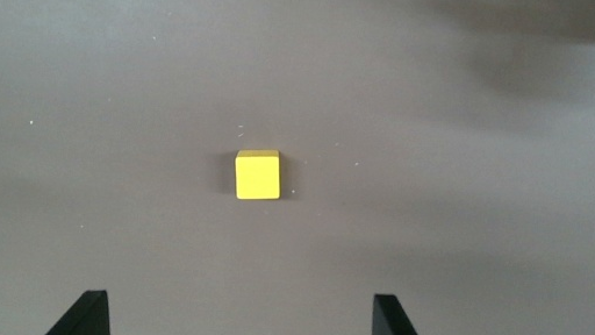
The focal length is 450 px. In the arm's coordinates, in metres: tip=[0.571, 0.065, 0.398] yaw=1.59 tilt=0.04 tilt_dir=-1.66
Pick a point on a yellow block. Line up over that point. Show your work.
Yellow block: at (257, 175)
Going straight down, the gripper lands at: (275, 158)
Gap right in the picture ≈ -0.021 m
Gap up in the picture ≈ -0.019 m
Picture right, in the arm's axes = (cos(yaw), sin(yaw)) = (cos(1.59), sin(1.59)) = (-0.019, 1.000)
Picture up, in the arm's axes = (-sin(yaw), cos(yaw)) = (-1.000, -0.019)
Move = gap right * picture right + gap up * picture up = -0.021 * (-0.019, 1.000) + (-0.019) * (-1.000, -0.019) = (0.019, -0.021) m
New position = tip + move = (0.571, 0.065) + (0.019, -0.021) = (0.590, 0.044) m
Length of the move = sqrt(0.019^2 + (-0.021)^2) = 0.028 m
Already lined up (within 0.02 m)? 0.028 >= 0.02, so no
